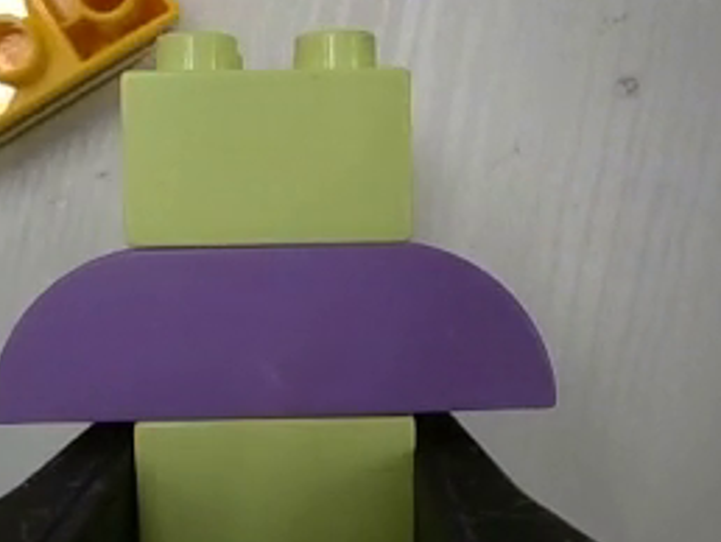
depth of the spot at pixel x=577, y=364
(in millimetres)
183mm.

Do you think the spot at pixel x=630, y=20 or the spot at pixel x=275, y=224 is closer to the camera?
The spot at pixel x=275, y=224.

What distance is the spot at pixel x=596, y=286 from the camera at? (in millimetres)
183mm.

